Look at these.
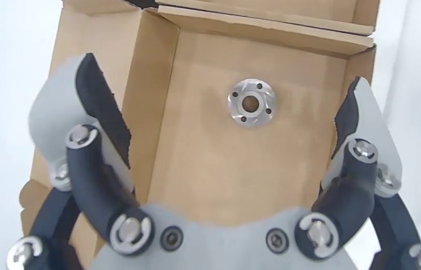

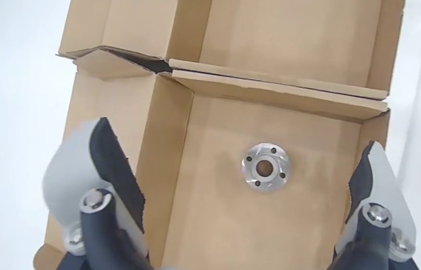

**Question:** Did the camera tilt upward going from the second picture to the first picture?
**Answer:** No

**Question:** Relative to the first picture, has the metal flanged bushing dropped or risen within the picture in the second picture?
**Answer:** Dropped

